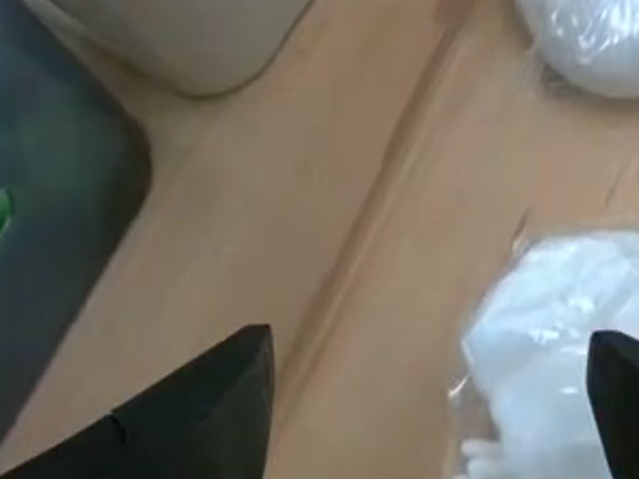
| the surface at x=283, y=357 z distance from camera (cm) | 19 |
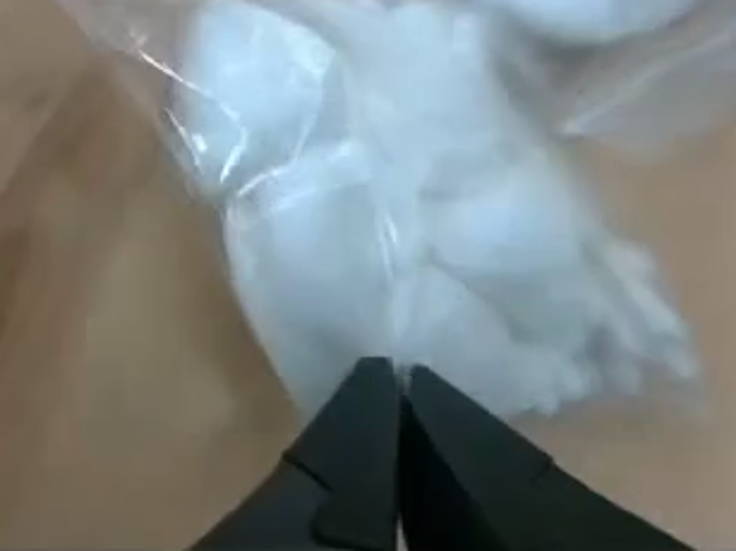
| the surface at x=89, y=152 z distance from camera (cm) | 13 |
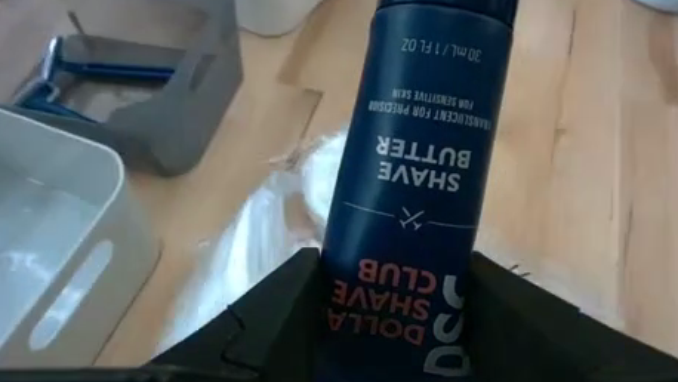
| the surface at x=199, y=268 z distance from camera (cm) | 30 |
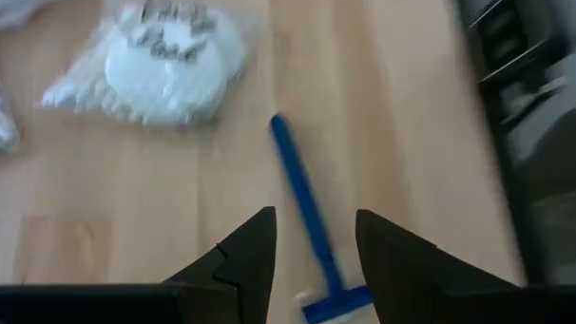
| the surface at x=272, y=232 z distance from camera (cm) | 9 |
